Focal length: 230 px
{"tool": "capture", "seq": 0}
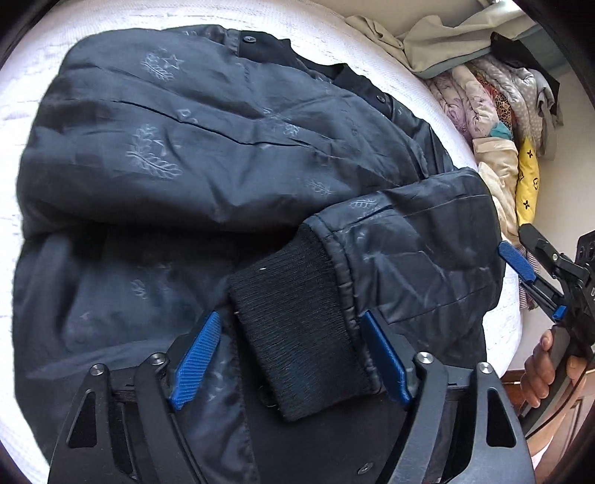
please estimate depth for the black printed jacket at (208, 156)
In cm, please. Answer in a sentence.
The distance between the lens and the black printed jacket at (208, 156) is 10.6 centimeters.
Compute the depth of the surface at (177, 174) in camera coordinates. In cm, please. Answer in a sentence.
The image puts the surface at (177, 174) at a depth of 9.3 centimeters.
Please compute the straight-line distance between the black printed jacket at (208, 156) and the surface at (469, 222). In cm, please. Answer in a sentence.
A straight line from the black printed jacket at (208, 156) to the surface at (469, 222) would be 20.8 centimeters long.
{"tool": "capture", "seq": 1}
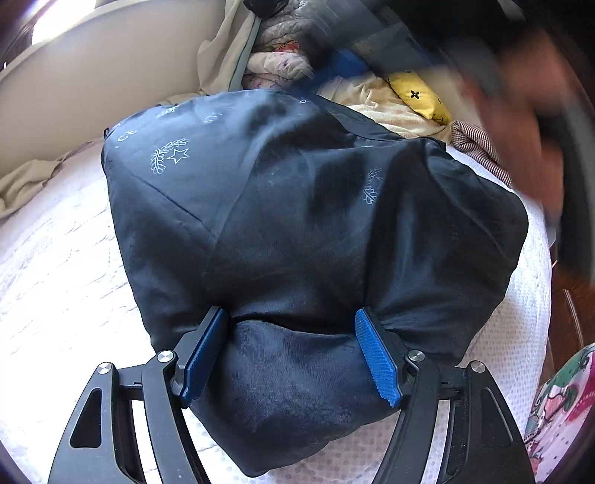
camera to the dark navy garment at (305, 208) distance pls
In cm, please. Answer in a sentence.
Along the camera's viewing axis, the dark navy garment at (305, 208) is 11.0 centimeters out.
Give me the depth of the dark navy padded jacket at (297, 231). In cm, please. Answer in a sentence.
The dark navy padded jacket at (297, 231) lies at roughly 10.8 centimeters from the camera.
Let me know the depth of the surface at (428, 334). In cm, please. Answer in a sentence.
The distance from the camera to the surface at (428, 334) is 9.5 centimeters.
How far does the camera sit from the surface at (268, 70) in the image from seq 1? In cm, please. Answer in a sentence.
Seen from the camera, the surface at (268, 70) in the image from seq 1 lies at a depth of 50.6 centimeters.
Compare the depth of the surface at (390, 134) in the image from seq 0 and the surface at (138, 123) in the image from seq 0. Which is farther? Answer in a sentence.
Comparing the surface at (138, 123) in the image from seq 0 and the surface at (390, 134) in the image from seq 0, the more distant object is the surface at (390, 134) in the image from seq 0.
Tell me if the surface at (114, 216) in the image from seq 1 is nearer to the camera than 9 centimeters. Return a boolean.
False
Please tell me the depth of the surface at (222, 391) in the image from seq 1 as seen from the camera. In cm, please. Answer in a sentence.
The depth of the surface at (222, 391) in the image from seq 1 is 8.6 centimeters.
